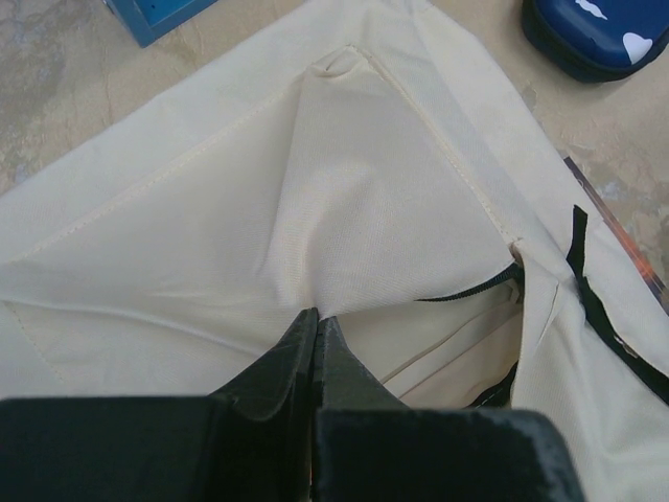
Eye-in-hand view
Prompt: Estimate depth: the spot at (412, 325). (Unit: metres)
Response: 0.24m

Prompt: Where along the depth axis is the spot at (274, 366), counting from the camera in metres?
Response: 0.09m

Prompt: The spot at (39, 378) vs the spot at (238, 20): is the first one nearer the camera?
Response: yes

